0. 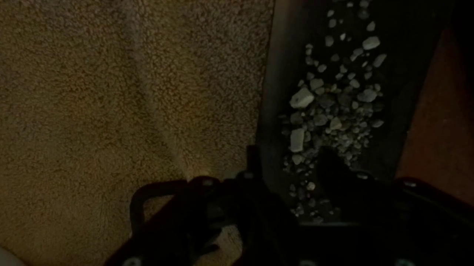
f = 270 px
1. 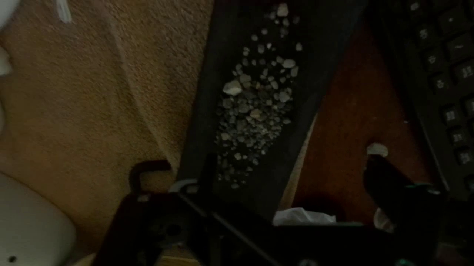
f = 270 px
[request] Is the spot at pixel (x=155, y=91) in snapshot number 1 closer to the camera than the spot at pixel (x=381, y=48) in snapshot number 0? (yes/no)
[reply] No.
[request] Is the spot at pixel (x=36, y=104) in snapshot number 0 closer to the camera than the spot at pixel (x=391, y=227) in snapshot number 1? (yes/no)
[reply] Yes.
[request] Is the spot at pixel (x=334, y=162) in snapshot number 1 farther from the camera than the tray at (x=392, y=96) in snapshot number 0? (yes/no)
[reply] Yes.
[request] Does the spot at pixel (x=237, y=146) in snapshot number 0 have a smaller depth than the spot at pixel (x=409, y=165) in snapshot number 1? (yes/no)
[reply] Yes.
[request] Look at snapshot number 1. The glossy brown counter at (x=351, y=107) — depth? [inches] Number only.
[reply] 9.2
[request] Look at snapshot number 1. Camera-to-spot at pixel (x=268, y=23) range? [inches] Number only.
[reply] 8.1
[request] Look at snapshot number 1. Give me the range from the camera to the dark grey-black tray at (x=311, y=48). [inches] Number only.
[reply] 8.0
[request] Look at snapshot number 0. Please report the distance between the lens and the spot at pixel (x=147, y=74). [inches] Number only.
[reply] 7.4
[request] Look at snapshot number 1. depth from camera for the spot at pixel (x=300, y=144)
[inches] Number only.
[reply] 9.2
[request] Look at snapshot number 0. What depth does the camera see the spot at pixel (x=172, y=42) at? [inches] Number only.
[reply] 7.1
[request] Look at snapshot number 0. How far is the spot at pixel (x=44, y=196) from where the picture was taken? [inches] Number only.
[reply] 8.7
